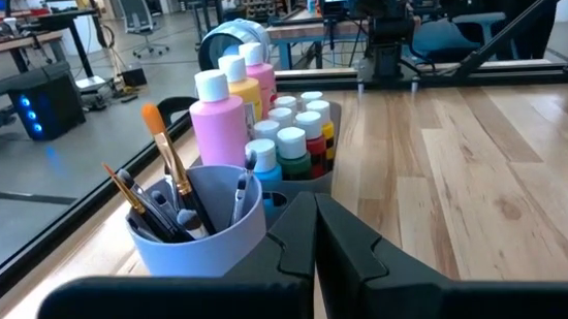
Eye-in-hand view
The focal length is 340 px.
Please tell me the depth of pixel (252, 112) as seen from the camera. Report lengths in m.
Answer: 0.353
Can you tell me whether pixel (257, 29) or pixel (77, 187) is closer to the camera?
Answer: pixel (257, 29)
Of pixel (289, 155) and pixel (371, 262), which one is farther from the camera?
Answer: pixel (289, 155)
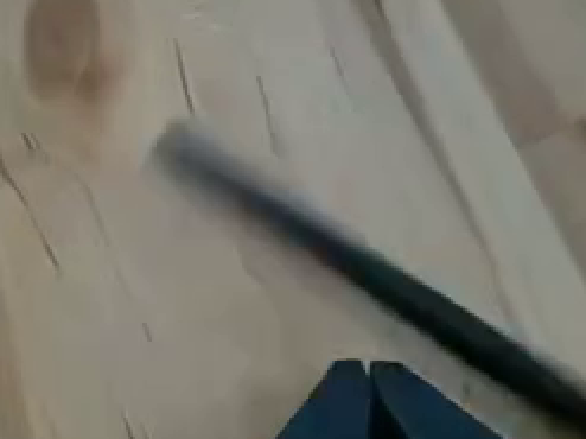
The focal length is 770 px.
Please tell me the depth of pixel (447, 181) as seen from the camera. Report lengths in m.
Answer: 0.120
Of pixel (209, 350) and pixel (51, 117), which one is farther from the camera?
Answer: pixel (51, 117)
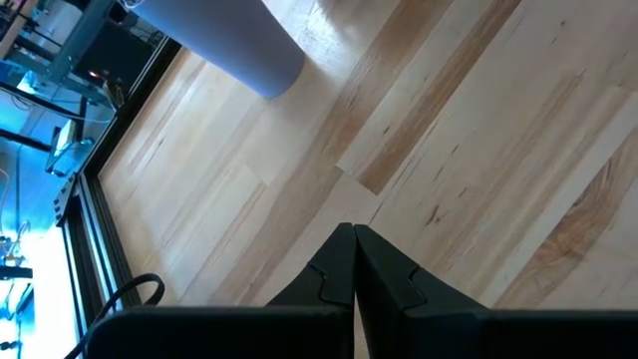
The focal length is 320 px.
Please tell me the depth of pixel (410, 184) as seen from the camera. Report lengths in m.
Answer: 0.200
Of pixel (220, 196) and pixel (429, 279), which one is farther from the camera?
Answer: pixel (220, 196)
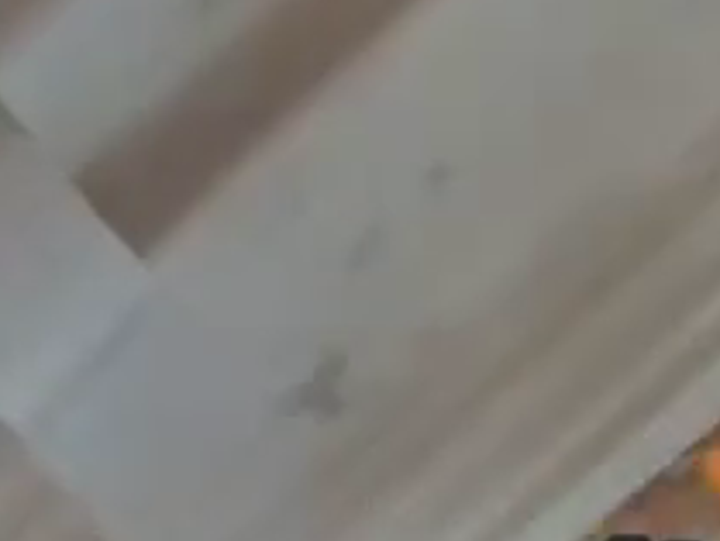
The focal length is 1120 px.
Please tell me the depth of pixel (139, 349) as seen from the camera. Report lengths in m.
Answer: 0.208
